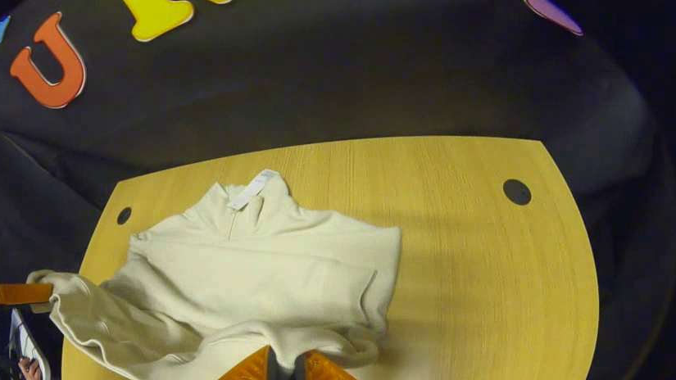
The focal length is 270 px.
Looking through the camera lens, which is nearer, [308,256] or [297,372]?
[297,372]

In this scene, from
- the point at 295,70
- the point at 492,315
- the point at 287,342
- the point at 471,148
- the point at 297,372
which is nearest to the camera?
the point at 297,372

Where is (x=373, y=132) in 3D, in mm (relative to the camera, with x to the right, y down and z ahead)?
(71, -128, 497)

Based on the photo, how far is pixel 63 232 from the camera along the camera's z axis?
1.812ft

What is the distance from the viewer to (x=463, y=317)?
27.3 centimetres

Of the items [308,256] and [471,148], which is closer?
[308,256]

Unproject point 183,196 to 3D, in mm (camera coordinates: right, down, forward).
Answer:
(-332, 4, 499)

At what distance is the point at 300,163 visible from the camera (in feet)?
1.63

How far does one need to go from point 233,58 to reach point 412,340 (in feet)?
1.71

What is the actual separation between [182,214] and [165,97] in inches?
10.67

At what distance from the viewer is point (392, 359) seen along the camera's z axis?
0.25m

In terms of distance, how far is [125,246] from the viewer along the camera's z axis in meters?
0.44

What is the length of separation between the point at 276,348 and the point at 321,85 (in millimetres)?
415

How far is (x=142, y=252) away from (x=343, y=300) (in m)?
0.40

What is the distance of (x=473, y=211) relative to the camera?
1.225 feet

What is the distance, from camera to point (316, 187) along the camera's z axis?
1.470ft

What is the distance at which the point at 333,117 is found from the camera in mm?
468

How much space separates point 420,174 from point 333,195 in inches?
6.17

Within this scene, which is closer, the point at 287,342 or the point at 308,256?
the point at 287,342

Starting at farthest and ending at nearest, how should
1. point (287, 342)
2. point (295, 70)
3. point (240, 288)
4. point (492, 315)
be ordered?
point (295, 70), point (240, 288), point (492, 315), point (287, 342)

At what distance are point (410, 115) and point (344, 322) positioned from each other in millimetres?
396

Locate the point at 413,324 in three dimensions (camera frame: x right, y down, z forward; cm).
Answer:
(10.3, 18.2, 27.8)

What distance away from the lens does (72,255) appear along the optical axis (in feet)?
1.93
